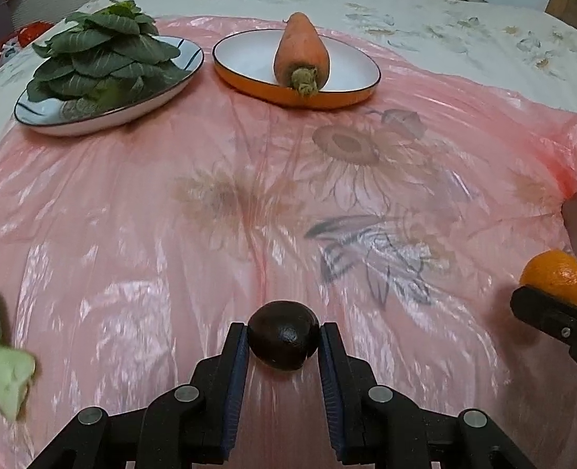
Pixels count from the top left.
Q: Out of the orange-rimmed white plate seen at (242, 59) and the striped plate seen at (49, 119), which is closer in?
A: the striped plate
